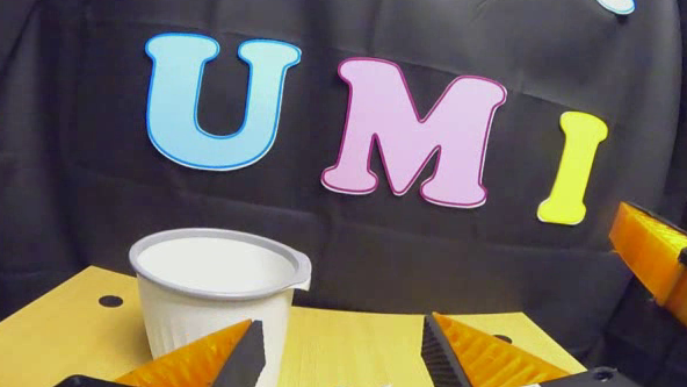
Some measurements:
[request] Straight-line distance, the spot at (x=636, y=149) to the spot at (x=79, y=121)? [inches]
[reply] They're about 50.4 in apart.
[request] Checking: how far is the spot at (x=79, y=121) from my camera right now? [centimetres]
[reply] 63.7 cm from the camera.
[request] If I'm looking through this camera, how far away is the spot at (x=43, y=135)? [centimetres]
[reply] I'd say 63.7 cm.
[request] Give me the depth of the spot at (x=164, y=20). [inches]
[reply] It's roughly 23.8 in from the lens.
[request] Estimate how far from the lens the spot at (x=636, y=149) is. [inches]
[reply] Roughly 27.1 in from the viewpoint.
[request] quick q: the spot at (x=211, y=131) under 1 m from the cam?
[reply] yep
